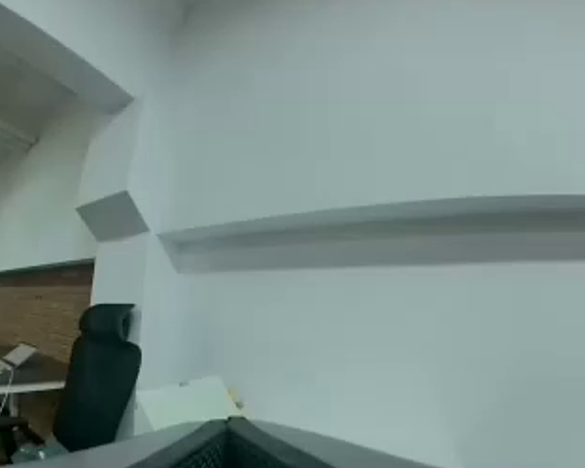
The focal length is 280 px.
1. Report the point-to-point distance between the lid at 185,404 and the surface at 489,242.
39.6 inches.
2. Checking: how far is the surface at 199,108 from the surface at 34,51?
30.1 inches.
3. So how far away from us is the lid at 185,404 in this picture?
21.9 inches.
4. distance from camera to the surface at 199,108?
48.9 inches.
5. distance from camera to the surface at 489,242?
34.3 inches.
6. For the surface at 187,44 and the surface at 299,334, which is farther from the camera?
The surface at 187,44.
7. Between the surface at 221,231 and the surface at 125,359, what's the distance?
23.7 inches.
